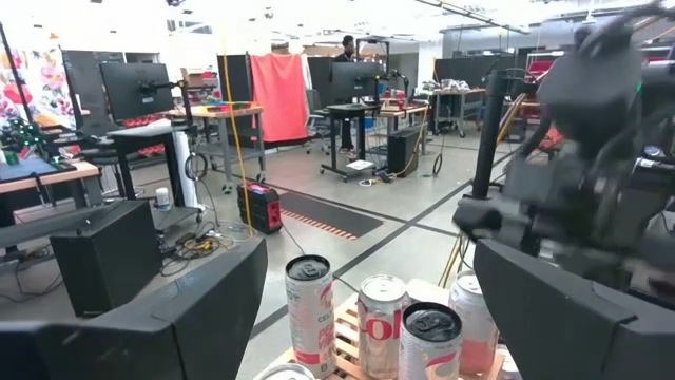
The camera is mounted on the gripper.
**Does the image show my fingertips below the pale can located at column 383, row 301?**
No.

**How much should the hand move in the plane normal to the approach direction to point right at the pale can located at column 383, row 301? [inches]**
The alignment correction needed for the pale can located at column 383, row 301 in the end effector's frame is 1.6 inches right and 7.9 inches down.

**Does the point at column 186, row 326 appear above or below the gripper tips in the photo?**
In the photo, the point at column 186, row 326 is below the gripper tips.

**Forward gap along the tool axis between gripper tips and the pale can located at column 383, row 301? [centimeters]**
Along the tool axis, the pale can located at column 383, row 301 sits beyond the tool tip by 23.8 centimeters.

